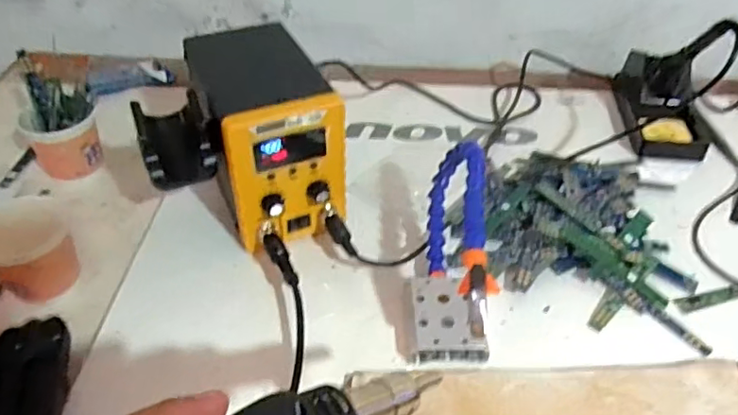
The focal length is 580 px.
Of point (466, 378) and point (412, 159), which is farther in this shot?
point (412, 159)

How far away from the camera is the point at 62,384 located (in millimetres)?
410

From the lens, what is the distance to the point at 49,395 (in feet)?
1.307

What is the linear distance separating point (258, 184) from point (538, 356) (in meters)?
0.250

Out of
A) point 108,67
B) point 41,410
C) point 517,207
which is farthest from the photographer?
point 108,67

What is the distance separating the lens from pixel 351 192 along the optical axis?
575 millimetres

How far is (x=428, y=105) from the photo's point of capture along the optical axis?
687 millimetres

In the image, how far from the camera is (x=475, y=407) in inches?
15.54

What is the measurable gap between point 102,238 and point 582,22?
0.647 m

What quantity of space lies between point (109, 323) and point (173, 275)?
0.071m

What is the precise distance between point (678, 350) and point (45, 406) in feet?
1.495

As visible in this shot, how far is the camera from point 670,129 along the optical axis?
2.067 feet

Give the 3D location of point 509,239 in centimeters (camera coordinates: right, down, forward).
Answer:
(12.5, 2.9, 52.0)

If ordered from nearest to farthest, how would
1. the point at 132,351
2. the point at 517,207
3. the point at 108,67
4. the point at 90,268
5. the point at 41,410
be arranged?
the point at 41,410 → the point at 132,351 → the point at 90,268 → the point at 517,207 → the point at 108,67

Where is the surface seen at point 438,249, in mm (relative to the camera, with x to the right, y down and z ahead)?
(59, 35, 489)

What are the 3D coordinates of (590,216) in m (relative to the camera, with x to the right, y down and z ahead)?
(0.200, 0.008, 0.529)

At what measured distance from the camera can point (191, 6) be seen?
2.539 feet

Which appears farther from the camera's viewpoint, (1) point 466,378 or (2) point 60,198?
(2) point 60,198

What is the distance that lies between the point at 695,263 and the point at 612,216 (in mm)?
77

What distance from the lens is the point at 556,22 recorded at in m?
0.790

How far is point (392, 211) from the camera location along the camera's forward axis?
55.5cm

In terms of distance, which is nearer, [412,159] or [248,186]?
[248,186]

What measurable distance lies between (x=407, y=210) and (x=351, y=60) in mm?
340
